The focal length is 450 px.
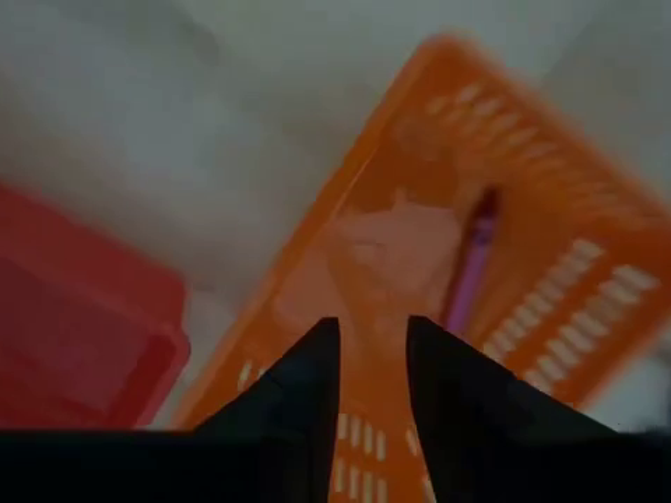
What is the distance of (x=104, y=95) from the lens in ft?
0.549

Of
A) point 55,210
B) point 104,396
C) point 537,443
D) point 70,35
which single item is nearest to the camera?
point 537,443

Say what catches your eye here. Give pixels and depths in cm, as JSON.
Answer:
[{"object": "small orange slotted plastic basket", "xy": [579, 239], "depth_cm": 18.3}]

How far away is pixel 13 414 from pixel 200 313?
101mm

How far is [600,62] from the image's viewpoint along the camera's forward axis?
0.165 metres

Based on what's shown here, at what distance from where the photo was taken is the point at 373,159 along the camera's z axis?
6.79 inches

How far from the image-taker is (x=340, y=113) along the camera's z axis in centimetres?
17.1

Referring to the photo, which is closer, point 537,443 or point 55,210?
point 537,443

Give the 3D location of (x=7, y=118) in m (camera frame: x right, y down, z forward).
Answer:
(-0.124, -0.050, 0.170)

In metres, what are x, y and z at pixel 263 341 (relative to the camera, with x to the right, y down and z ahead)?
(-0.031, 0.039, 0.197)

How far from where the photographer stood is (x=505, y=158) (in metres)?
0.169

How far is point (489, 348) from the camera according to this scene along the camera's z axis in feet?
0.635

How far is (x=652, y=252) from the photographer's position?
15.1 centimetres

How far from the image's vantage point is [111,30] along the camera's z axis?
0.525 ft

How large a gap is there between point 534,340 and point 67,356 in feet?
0.645

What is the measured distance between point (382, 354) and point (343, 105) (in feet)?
0.348

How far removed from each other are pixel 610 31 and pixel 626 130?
3.7 cm

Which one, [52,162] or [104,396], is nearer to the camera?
[52,162]
